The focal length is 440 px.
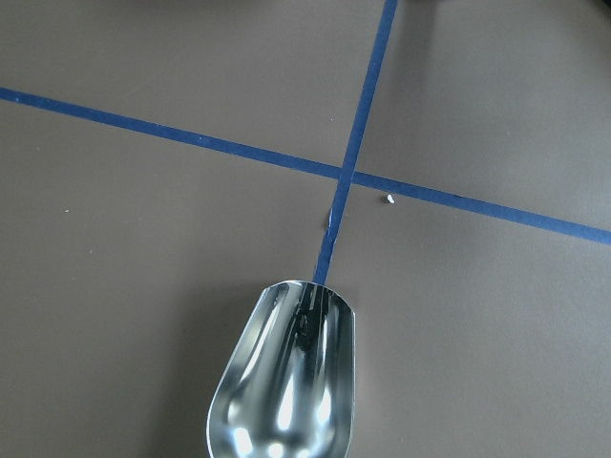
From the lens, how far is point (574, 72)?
349 mm

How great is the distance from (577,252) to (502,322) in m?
0.078

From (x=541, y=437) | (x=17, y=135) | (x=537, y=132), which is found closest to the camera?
(x=541, y=437)

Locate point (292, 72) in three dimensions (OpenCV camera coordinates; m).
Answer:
(-0.012, -0.127, 0.363)

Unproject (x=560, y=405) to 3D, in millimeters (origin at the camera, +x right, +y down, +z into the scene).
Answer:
(187, 132, 324)

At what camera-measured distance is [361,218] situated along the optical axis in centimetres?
34.7

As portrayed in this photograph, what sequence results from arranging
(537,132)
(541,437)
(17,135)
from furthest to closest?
(17,135), (537,132), (541,437)

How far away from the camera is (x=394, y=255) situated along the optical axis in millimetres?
343

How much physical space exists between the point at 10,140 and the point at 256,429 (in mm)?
311

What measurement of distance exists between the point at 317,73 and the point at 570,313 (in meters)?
0.270

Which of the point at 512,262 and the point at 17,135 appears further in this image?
the point at 17,135

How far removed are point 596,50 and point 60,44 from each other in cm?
44.4

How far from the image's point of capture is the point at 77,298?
0.354m

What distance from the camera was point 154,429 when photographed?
340 mm

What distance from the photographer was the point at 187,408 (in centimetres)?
34.0

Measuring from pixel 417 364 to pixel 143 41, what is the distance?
345 millimetres

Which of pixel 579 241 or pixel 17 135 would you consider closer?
pixel 579 241

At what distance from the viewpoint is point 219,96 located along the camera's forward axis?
1.197ft

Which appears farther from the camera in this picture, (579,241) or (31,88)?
(31,88)

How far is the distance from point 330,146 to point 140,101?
0.536 ft

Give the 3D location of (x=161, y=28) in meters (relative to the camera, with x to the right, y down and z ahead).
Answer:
(-0.123, -0.169, 0.374)

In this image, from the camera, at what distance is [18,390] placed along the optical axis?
349 millimetres

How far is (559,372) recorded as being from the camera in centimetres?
32.7
